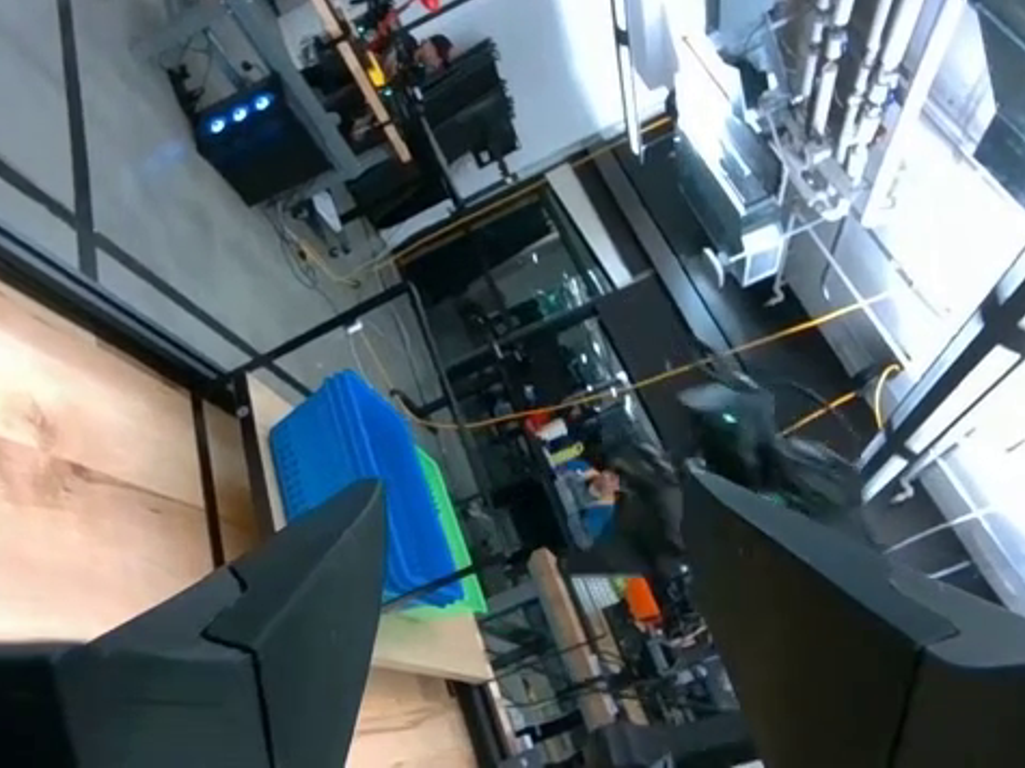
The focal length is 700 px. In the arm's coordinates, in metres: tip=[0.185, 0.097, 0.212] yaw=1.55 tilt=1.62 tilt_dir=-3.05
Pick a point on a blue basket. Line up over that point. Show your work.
Blue basket: pixel (342, 441)
Going straight down, the gripper lands: left of the image
Error right in the image ~ 0.044 m
Error up in the image ~ 0.322 m
Image right, in the arm's axes = (cos(yaw), sin(yaw)) = (cos(1.55), sin(1.55)) = (0.021, 1.000)
Image up, in the arm's axes = (-sin(yaw), cos(yaw)) = (-1.000, 0.021)
Move = error right * image right + error up * image up = 0.044 * (0.021, 1.000) + 0.322 * (-1.000, 0.021) = (-0.321, 0.051) m
New position = tip + move = (0.185, 0.097) + (-0.321, 0.051) = (-0.136, 0.148) m
Length of the move = sqrt((-0.321)**2 + 0.051**2) = 0.325 m
Lined up before moving (within 0.02 m)? 0.325 >= 0.02, so no
